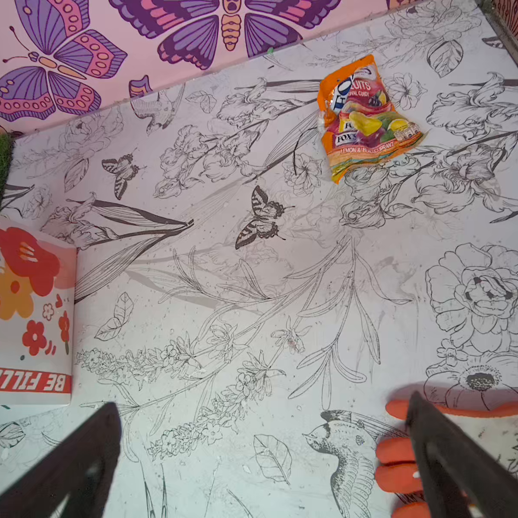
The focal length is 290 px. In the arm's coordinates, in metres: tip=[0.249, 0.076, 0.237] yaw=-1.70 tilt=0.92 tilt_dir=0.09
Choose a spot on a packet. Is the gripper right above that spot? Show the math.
Packet: pixel (370, 134)
Going straight down, the gripper lands at: (324, 403)
Error right in the picture ~ 0.079 m
Error up in the picture ~ 0.278 m
Picture right, in the arm's axes = (cos(yaw), sin(yaw)) = (cos(-1.70), sin(-1.70)) = (-0.129, -0.992)
Picture up, in the arm's axes = (-sin(yaw), cos(yaw)) = (0.992, -0.129)
Move = error right * picture right + error up * picture up = 0.079 * (-0.129, -0.992) + 0.278 * (0.992, -0.129) = (0.266, -0.114) m
Goal = tip + move = (0.249, 0.076) + (0.266, -0.114) = (0.515, -0.038) m
Length of the move = sqrt(0.266**2 + (-0.114)**2) = 0.289 m
Lined up (within 0.02 m)? 0.289 >= 0.02, so no
